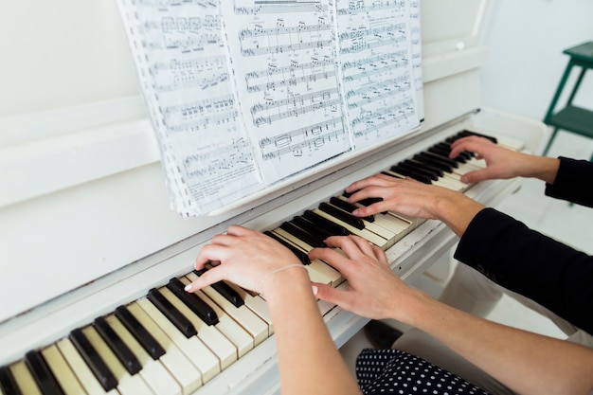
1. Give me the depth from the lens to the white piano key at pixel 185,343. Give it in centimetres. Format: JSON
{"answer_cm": 54.1}
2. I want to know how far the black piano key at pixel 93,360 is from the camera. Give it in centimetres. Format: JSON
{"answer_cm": 50.8}
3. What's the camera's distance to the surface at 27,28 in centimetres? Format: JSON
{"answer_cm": 47.1}
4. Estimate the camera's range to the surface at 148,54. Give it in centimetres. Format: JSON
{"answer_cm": 50.9}
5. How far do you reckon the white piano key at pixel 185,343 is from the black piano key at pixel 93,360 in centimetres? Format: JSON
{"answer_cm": 10.3}
